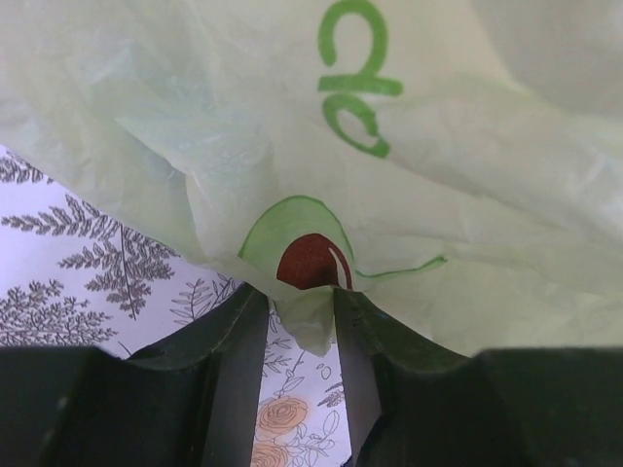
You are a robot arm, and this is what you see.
Comparing the bag @ column 409, row 175 and the spot at column 299, row 44, the smaller distance from the camera belongs to the spot at column 299, row 44.
When the spot at column 591, row 233 and the spot at column 199, row 288 are compared by camera distance, the farther is the spot at column 591, row 233.
The camera depth at the spot at column 152, row 57 is 11.5 centimeters.
The distance from the camera to the spot at column 163, row 26 comes out to 11.0 centimeters.
The distance from the camera to the spot at column 96, row 301 is 13.9 centimeters.
From the lens, the spot at column 50, row 65 is about 10.8 centimeters away.
The distance from the spot at column 199, row 288 to the bag @ column 409, row 175 is 9.4 centimeters.
